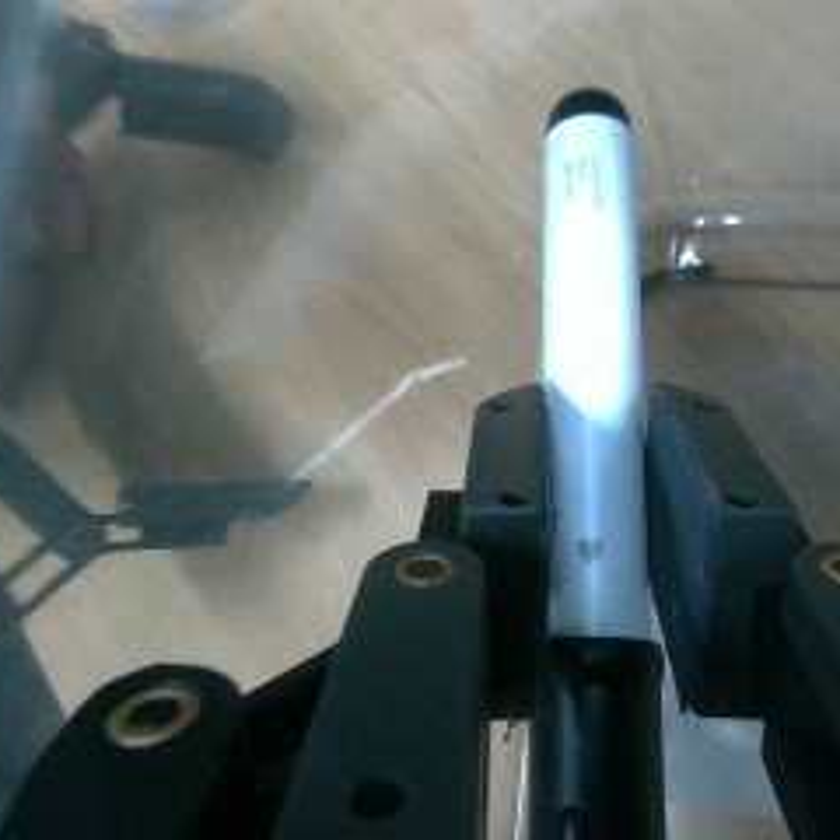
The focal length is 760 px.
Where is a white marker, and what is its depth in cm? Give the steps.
Pixel: (589, 271)
Edges: (543, 365), (638, 363)
Apparent size = √((638 − 543)² + (365 − 363)²) = 95 px
Real size ≈ 1.4 cm
Depth = focal length × real size / apparent size = 760 × 1.4 / 95 = 11.2 cm
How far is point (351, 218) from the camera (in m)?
0.202
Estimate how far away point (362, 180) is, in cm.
20.2
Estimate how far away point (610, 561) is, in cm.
9.1
